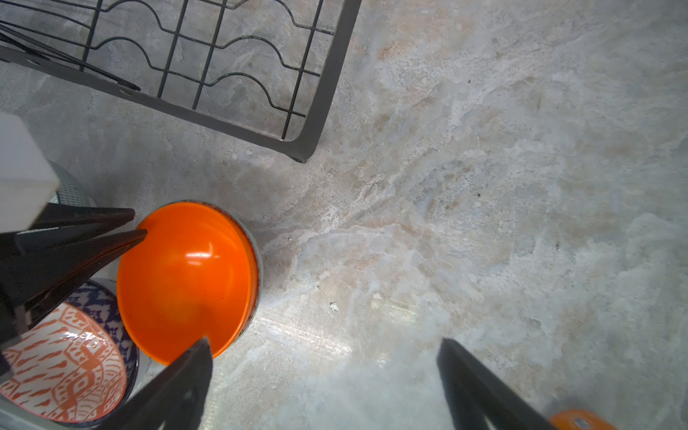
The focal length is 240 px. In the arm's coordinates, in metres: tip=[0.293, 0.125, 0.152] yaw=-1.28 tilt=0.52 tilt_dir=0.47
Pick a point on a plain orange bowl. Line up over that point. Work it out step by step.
Plain orange bowl: pixel (190, 273)
Where the gripper would land: (339, 276)
Offset right in the image ≈ -0.125 m
Offset up in the image ≈ 0.009 m
Image right, in the arm's axes = (cos(yaw), sin(yaw)) = (cos(-1.28), sin(-1.28)) = (0.287, -0.958)
Image up, in the arm's axes = (-sin(yaw), cos(yaw)) = (0.958, 0.287)
Move = offset right · image right + offset up · image up = -0.125 · (0.287, -0.958) + 0.009 · (0.958, 0.287) = (-0.027, 0.122) m
New position = tip + move = (0.293, 0.125) + (-0.027, 0.122) = (0.266, 0.247) m
Length of the move = √((-0.027)² + 0.122²) = 0.125 m
Lined up before moving (within 0.02 m)? 0.125 ≥ 0.02, so no
